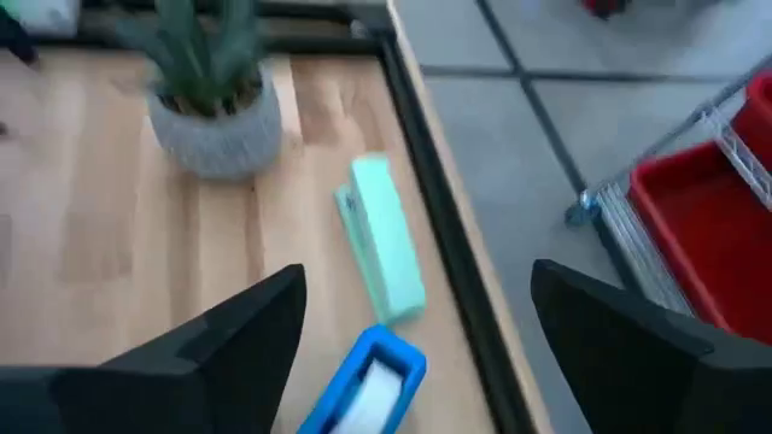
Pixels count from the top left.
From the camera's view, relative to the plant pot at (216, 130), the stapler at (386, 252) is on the right.
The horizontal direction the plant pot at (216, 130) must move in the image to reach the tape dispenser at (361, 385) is right.
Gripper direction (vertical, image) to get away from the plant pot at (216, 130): down.
